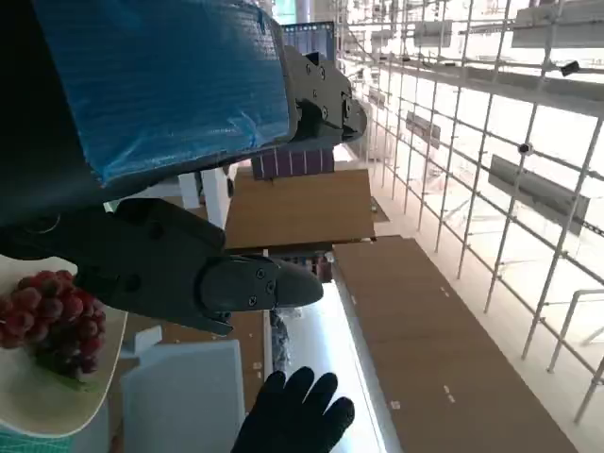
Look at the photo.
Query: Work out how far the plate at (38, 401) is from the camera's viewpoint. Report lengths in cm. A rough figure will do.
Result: 32 centimeters
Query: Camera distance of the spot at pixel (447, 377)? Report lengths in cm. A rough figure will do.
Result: 222 centimeters
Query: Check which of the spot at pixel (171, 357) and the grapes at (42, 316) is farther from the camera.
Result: the spot at pixel (171, 357)
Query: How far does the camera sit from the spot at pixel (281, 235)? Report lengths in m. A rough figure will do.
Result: 4.72 meters
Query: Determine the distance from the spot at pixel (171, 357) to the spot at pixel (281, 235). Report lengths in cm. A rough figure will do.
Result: 357 centimeters
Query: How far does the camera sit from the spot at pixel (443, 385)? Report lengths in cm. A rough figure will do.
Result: 218 centimeters
